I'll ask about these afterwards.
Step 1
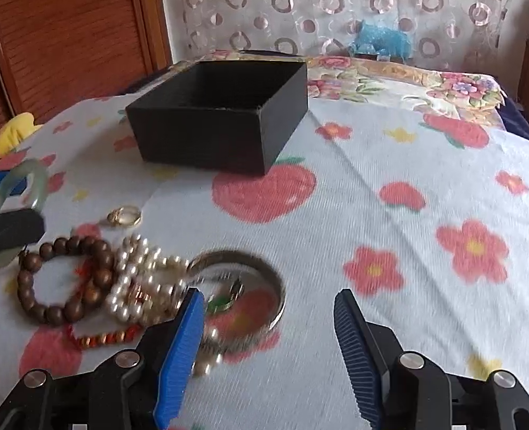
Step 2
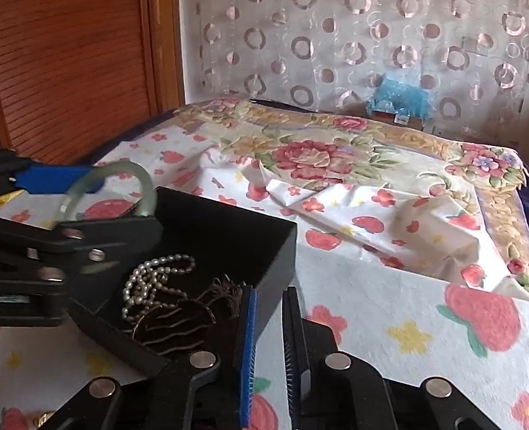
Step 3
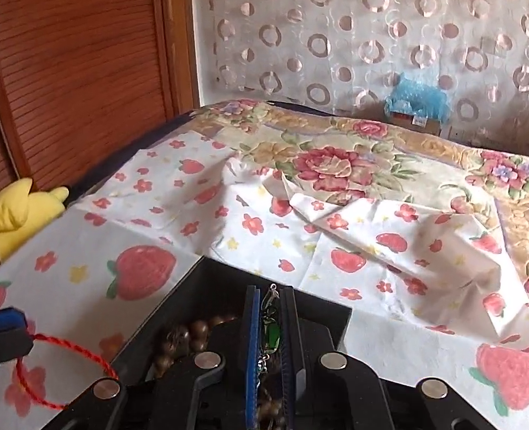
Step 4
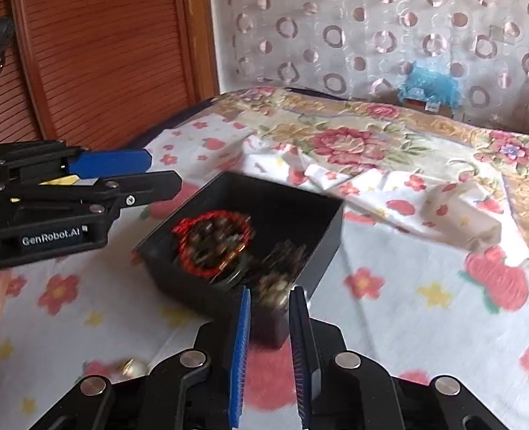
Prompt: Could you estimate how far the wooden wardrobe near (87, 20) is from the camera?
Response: 78.7 cm

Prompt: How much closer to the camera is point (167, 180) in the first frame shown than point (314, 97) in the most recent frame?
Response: 112.3 cm

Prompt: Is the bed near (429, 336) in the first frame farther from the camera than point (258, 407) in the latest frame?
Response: no

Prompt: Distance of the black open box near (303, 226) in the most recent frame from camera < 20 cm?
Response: no

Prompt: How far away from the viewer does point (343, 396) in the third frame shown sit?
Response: 6.8 cm

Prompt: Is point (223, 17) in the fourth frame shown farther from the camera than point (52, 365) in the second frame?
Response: yes

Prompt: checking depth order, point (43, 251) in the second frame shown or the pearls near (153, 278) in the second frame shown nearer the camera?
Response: point (43, 251) in the second frame shown

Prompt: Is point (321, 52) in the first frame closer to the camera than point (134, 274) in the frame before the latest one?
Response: no

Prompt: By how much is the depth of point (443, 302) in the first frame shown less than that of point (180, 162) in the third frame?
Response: 81.5 cm

